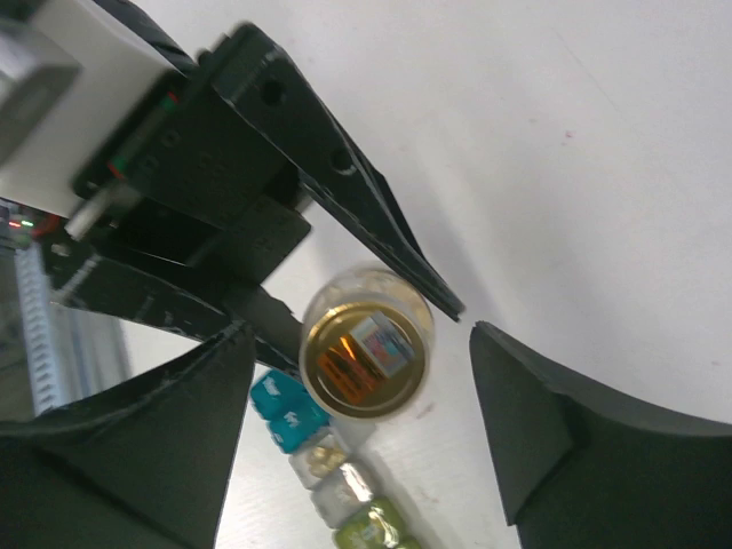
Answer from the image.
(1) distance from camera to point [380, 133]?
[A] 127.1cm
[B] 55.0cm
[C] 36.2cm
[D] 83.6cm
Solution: C
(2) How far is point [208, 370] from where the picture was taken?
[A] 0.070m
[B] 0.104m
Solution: B
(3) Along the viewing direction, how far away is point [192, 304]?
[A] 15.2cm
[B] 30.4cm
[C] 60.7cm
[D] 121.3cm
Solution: A
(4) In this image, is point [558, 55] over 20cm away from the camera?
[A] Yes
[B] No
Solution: A
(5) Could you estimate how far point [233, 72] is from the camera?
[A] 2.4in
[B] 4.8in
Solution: B
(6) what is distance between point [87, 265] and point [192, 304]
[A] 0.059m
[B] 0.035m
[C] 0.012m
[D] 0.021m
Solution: B
